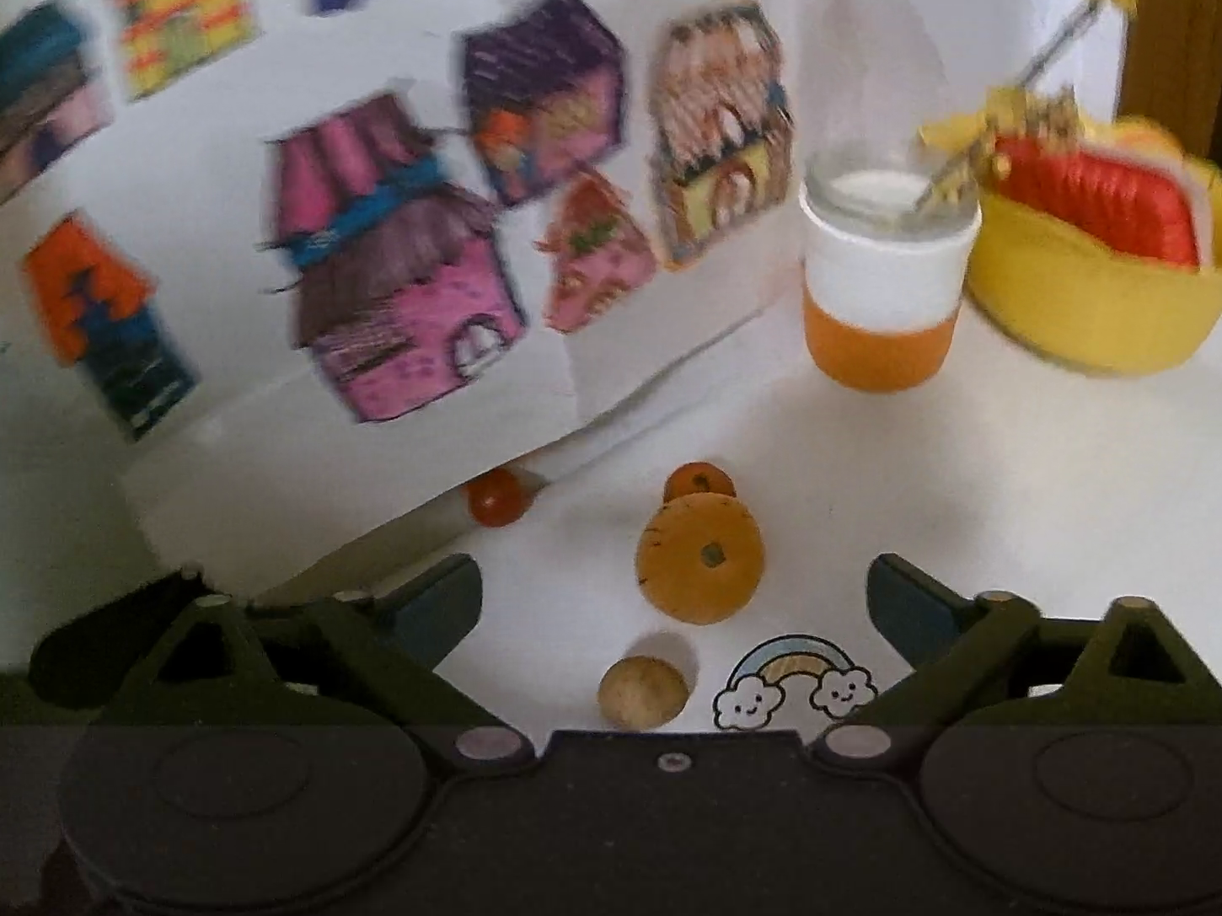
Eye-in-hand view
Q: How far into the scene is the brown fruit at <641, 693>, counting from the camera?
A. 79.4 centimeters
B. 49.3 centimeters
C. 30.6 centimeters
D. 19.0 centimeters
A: D.
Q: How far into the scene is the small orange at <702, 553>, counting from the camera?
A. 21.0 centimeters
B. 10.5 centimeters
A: A.
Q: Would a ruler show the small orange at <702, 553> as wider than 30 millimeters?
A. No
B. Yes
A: B.
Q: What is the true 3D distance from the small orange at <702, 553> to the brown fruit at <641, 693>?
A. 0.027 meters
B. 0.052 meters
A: B.
